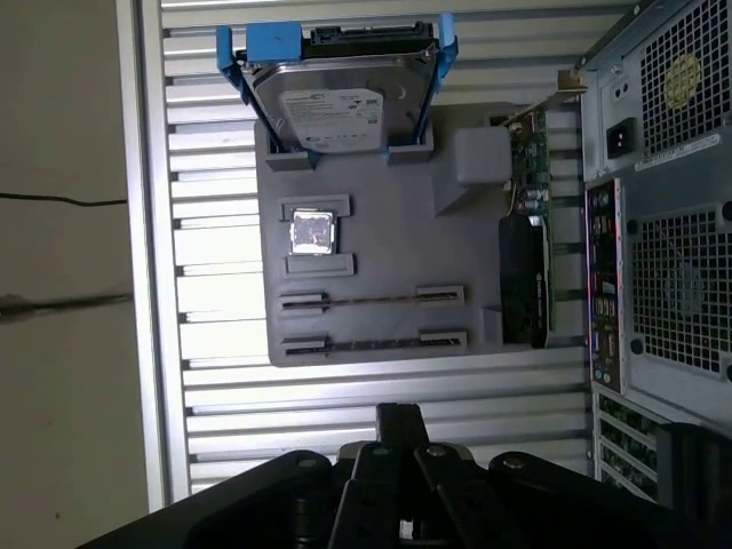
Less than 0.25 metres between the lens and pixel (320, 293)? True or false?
false
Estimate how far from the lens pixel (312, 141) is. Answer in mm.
approximately 329 millimetres
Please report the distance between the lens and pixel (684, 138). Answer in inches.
approximately 10.8 inches
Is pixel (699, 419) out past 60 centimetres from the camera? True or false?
false
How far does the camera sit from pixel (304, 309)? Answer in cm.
approximately 35.8 centimetres
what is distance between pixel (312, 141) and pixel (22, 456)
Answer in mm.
approximately 1325 millimetres
